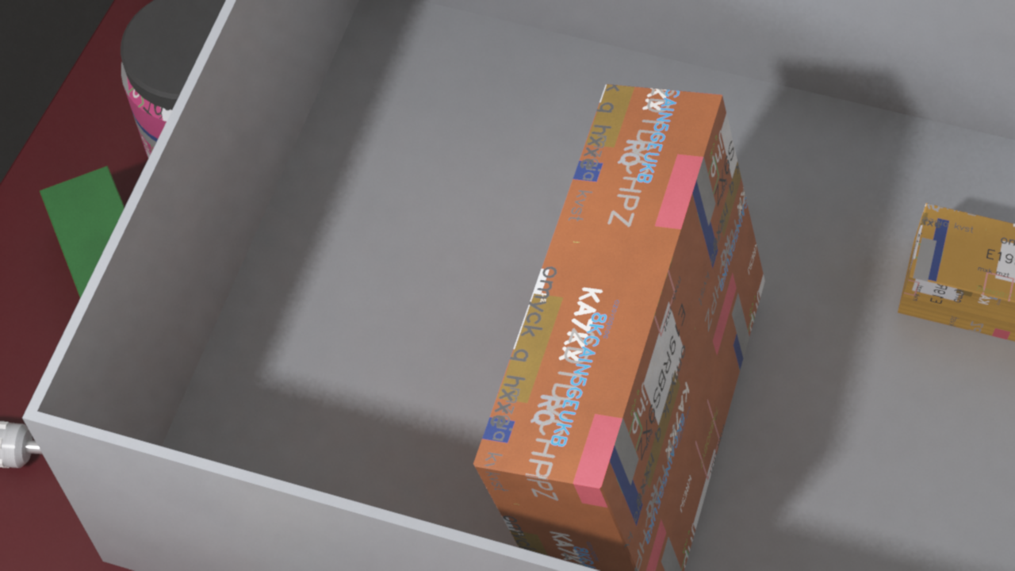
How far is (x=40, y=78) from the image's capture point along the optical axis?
1.26m

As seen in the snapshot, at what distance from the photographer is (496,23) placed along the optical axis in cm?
112.9

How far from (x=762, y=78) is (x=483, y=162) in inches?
6.91

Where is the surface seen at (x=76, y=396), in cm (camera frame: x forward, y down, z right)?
(85.6, 5.1, -20.0)

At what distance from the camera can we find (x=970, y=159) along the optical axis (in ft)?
3.52

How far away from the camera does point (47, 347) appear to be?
1.03m

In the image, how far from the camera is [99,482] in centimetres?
85.7

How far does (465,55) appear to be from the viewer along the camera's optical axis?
1118 mm

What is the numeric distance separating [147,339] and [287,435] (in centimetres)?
10.5

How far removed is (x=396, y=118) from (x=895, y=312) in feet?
1.02

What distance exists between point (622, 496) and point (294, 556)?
160 mm

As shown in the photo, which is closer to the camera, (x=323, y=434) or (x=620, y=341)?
(x=620, y=341)

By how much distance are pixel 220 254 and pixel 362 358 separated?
0.10 m

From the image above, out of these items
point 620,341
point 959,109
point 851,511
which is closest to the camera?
point 620,341

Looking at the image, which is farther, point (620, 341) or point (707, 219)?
point (707, 219)

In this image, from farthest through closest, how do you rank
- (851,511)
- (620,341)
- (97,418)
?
(851,511)
(97,418)
(620,341)

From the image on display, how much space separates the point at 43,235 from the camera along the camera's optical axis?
3.486ft

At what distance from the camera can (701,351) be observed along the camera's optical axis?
91.2 centimetres

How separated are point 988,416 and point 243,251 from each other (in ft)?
1.38

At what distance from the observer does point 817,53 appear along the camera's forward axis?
1066mm

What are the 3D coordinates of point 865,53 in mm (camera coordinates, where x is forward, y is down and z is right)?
(1054, -132, 204)

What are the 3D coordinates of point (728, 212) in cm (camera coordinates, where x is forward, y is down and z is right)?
(92.6, -3.6, 11.1)
